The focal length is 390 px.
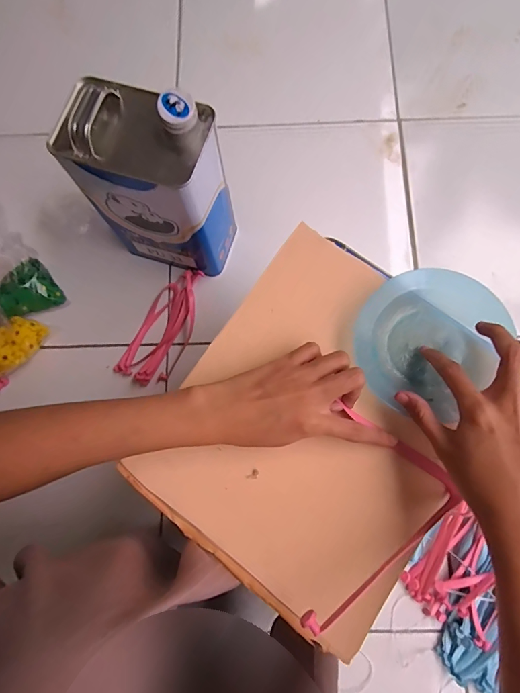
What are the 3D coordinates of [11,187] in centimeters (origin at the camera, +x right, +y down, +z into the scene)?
(-45.2, -28.9, 70.5)

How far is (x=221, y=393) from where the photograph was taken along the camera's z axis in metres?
0.31

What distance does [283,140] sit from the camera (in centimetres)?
69.8

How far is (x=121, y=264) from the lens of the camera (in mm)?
635

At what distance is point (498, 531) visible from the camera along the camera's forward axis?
0.25m

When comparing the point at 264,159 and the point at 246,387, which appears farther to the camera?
the point at 264,159

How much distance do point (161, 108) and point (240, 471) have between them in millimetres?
357

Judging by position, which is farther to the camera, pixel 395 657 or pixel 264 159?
pixel 264 159

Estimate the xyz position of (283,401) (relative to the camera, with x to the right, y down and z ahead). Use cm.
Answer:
(1.8, 4.3, 30.5)

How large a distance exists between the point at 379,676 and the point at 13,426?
53.9 centimetres

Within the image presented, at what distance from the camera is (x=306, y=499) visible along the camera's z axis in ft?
1.07

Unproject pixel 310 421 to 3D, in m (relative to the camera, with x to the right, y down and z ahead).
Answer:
(0.039, 0.058, 0.300)

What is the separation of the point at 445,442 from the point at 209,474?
0.623ft

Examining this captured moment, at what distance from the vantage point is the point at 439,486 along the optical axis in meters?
0.32

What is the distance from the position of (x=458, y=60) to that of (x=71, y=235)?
0.74 m

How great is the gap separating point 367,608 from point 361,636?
0.78 inches

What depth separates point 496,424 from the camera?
26.5 centimetres

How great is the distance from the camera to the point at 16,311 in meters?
0.60

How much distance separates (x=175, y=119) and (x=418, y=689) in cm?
72.5

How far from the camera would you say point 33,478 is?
0.902 feet

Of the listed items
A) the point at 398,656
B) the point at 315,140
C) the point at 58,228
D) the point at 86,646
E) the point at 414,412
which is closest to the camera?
the point at 86,646

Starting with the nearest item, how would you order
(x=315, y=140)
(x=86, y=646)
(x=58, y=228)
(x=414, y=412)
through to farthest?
(x=86, y=646)
(x=414, y=412)
(x=58, y=228)
(x=315, y=140)

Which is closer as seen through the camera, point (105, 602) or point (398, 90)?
point (105, 602)
